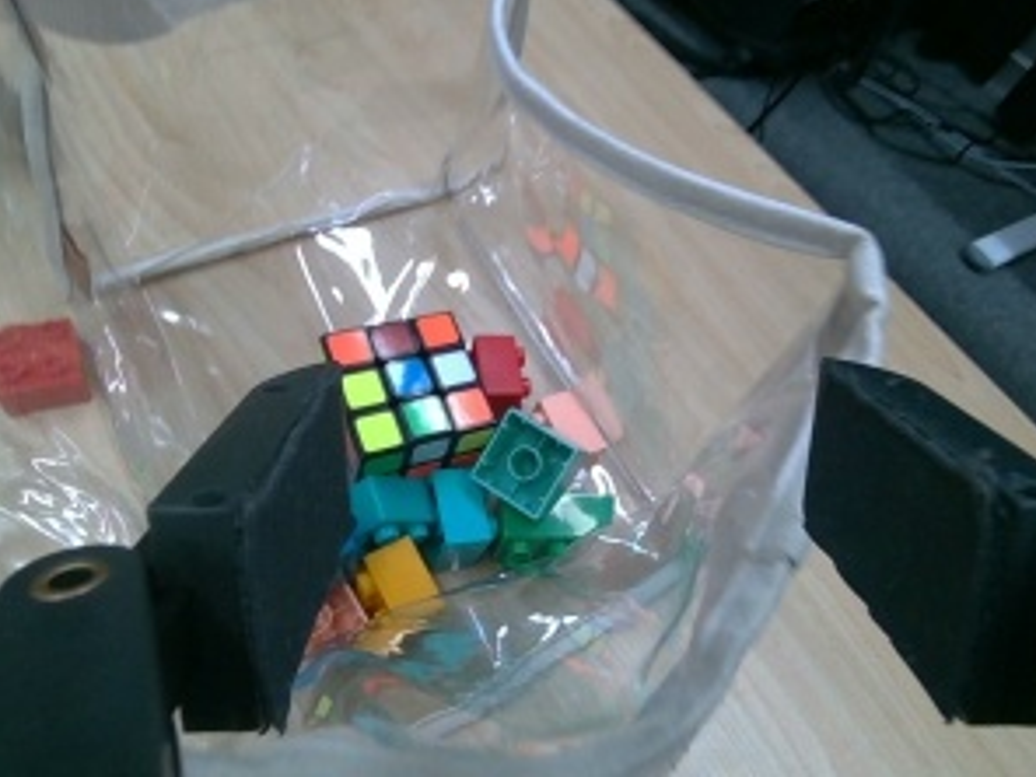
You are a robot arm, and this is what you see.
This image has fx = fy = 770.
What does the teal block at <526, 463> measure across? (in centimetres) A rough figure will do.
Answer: ~3 centimetres.
